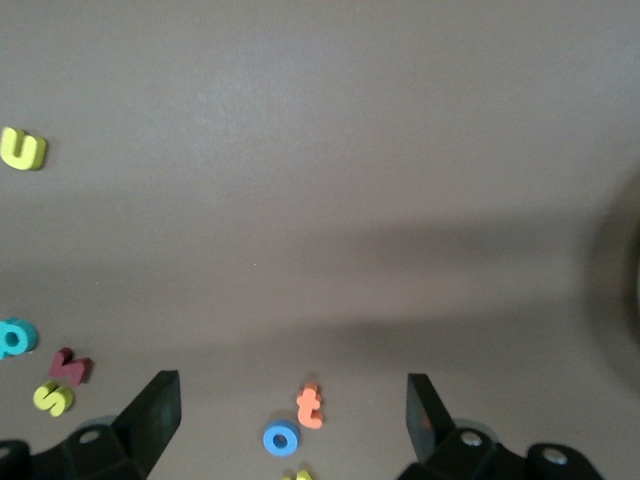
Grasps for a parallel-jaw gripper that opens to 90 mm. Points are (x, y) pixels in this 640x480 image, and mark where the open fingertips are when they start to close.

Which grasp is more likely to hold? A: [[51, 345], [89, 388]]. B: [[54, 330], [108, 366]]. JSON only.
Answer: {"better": "A", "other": "slips"}

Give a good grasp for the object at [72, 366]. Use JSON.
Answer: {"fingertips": [[51, 349], [94, 382]]}

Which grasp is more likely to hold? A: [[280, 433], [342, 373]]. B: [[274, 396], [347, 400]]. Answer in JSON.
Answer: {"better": "B", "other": "blocked"}

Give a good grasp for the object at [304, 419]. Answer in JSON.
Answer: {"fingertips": [[285, 404], [337, 403]]}

